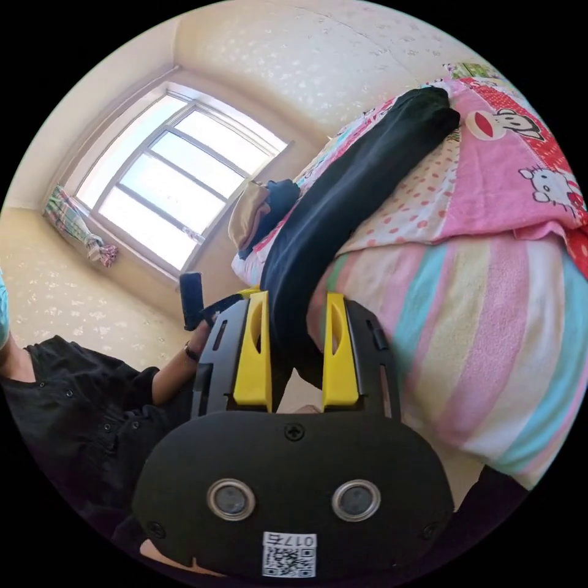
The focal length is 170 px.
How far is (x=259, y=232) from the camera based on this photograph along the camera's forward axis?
2.073ft

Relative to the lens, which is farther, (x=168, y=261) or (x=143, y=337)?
(x=168, y=261)

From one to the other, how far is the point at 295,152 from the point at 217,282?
1.655 metres

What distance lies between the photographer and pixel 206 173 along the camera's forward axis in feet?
4.631

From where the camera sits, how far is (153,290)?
1.345 meters

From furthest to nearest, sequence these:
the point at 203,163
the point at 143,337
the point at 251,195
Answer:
the point at 203,163 > the point at 143,337 > the point at 251,195

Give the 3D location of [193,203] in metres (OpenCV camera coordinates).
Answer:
(-1.049, -1.006, 1.447)

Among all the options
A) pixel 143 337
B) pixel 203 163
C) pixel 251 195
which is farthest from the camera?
pixel 203 163

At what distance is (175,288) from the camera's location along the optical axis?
1.445 metres

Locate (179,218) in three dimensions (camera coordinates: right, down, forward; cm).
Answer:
(-118.0, -83.8, 143.1)

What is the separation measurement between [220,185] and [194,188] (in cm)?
28.8

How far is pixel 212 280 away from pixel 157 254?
683 millimetres

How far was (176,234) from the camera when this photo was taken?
4.792ft

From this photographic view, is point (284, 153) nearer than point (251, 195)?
No

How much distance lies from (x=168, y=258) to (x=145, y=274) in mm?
293

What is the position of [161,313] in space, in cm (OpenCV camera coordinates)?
(-129.3, 14.1, 138.3)

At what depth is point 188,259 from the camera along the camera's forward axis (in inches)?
58.23

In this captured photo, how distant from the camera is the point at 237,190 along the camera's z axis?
1.543m

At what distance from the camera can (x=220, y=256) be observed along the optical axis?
1551mm

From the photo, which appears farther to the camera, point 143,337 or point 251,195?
point 143,337

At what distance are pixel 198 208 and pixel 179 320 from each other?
117.0 cm

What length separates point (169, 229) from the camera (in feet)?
4.650

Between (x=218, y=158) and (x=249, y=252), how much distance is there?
167.2cm
